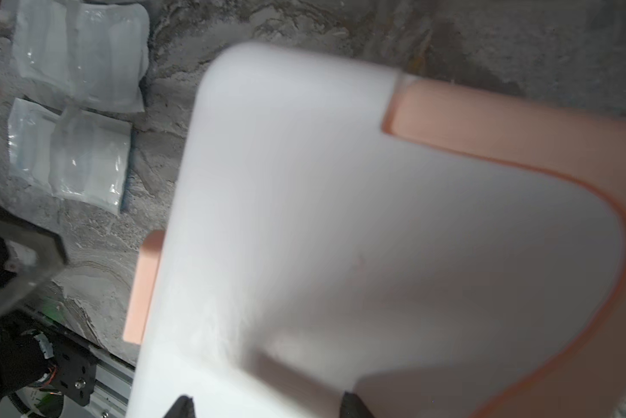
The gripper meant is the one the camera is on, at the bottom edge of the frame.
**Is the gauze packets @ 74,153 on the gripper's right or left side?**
left

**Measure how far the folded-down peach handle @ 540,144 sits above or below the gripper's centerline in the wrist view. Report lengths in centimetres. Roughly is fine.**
Shift 8 centimeters up to line up.

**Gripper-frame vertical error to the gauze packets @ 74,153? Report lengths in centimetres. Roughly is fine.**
Move the gripper 3 centimeters up.

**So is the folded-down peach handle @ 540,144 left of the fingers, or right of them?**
Right for the folded-down peach handle @ 540,144.

